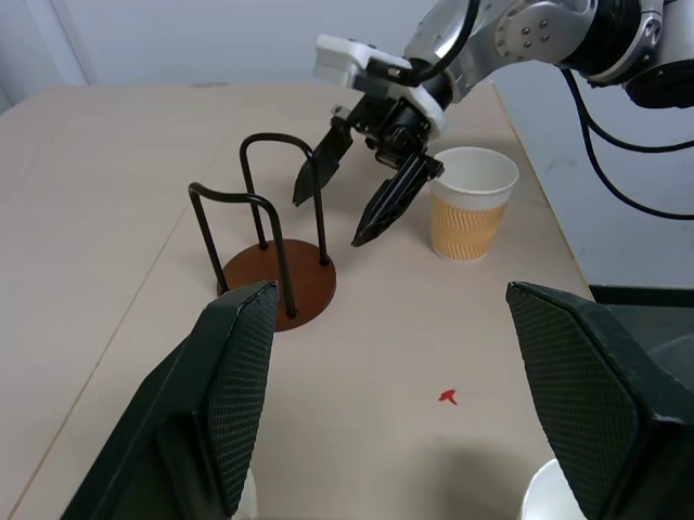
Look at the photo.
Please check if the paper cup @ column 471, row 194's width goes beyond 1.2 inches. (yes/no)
Yes
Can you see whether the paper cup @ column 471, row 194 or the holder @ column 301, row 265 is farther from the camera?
The holder
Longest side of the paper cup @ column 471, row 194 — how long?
About 3.9 inches
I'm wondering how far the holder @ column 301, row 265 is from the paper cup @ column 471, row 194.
About 6.3 inches
